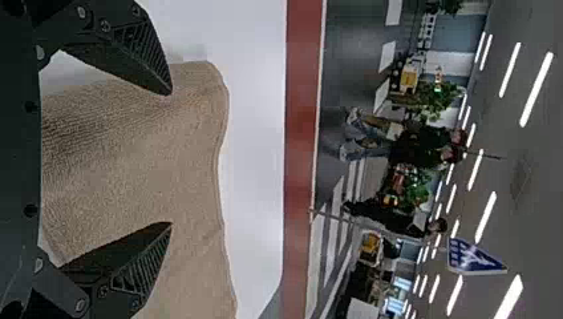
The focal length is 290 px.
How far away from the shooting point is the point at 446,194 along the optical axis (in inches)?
455.30

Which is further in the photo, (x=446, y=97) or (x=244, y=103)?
(x=446, y=97)

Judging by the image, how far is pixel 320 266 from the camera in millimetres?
4815

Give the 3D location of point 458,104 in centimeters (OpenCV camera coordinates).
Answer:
(740.7, -225.8, 1193.8)

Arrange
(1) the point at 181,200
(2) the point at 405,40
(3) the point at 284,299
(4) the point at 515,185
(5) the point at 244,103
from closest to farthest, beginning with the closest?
(1) the point at 181,200 → (5) the point at 244,103 → (3) the point at 284,299 → (4) the point at 515,185 → (2) the point at 405,40

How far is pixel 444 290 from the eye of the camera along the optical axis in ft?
26.590

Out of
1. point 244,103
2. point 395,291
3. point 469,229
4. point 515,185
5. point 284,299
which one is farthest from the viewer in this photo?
point 395,291

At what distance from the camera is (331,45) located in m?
3.237

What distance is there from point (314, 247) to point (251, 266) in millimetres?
3884

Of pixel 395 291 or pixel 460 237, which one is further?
pixel 395 291

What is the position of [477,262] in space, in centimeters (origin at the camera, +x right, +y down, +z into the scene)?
(187.1, 99.6, 272.2)

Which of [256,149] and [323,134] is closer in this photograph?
[256,149]

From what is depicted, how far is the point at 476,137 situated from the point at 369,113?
16.677 feet

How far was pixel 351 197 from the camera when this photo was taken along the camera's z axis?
6060mm

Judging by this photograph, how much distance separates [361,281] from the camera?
28.424ft

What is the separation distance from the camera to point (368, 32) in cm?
468.9

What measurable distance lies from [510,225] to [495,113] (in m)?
3.792

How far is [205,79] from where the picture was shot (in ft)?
1.022

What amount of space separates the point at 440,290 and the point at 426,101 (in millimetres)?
5622

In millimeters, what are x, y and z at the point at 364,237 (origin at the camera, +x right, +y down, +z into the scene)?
(2487, 2371, 8623)

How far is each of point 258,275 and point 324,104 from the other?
9.988 feet

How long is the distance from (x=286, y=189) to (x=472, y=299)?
5355mm

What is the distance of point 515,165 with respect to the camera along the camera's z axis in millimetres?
5112
